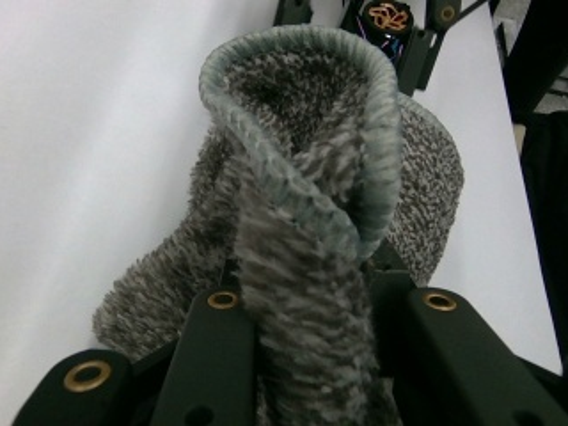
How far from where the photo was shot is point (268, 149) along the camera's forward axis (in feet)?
0.250

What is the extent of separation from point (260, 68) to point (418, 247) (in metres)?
0.072

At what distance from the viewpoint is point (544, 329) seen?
17.8 centimetres

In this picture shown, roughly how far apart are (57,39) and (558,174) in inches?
14.55

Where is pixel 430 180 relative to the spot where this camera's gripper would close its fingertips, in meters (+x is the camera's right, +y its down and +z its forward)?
(0.041, -0.018, 0.013)

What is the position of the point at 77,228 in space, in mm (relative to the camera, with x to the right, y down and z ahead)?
(-94, 7, 172)

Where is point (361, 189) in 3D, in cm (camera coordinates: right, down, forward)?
(1.5, -0.5, 7.7)

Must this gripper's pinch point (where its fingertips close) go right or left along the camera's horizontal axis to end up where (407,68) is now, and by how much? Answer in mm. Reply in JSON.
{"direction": "right", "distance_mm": 43}

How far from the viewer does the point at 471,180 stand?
0.211 m

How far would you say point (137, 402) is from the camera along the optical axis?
0.210 ft

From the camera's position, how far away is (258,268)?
0.075 meters

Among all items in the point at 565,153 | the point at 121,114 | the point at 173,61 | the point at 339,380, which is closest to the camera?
the point at 339,380

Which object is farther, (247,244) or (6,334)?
(6,334)

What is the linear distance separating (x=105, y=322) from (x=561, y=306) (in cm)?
28.1

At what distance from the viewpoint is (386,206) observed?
78 millimetres

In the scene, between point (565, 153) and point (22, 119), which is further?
point (565, 153)

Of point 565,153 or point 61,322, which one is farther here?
point 565,153

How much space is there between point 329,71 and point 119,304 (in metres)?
0.099

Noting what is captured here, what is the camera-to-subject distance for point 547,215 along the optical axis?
28.9cm

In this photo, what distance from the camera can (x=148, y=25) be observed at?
0.762 ft

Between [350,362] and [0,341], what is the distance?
0.148 metres

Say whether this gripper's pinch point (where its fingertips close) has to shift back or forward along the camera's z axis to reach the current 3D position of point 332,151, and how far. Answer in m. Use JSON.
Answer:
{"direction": "back", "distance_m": 0.036}

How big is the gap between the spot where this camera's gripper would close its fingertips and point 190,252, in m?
0.035

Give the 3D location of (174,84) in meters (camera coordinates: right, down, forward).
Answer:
(-0.062, -0.073, 0.215)

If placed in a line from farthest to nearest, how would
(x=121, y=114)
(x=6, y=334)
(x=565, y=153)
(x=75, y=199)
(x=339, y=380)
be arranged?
(x=565, y=153), (x=121, y=114), (x=75, y=199), (x=6, y=334), (x=339, y=380)

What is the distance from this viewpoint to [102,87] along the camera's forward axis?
20.8 cm

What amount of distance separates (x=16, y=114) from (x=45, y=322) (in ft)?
0.366
